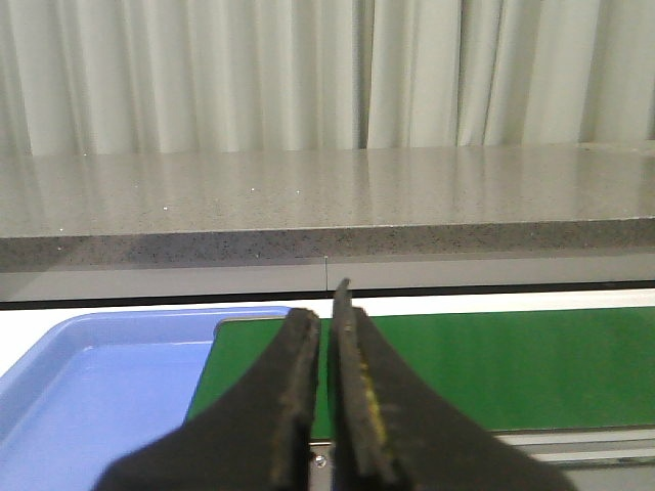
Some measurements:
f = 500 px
Does point x=37, y=252 appear closer to the camera than point x=377, y=84 in this picture?
[A] Yes [B] No
[A] Yes
Quick one: depth of point x=606, y=92?
[A] 74 inches [B] 46 inches
[B] 46 inches
Could you work out the distance between point x=37, y=252 and point x=606, y=92?
[A] 215 inches [B] 100 inches [C] 47 inches [D] 459 inches
[C] 47 inches
Need depth of point x=83, y=143 from the camera.
[A] 10 inches [B] 21 inches [C] 97 inches [D] 46 inches
[D] 46 inches
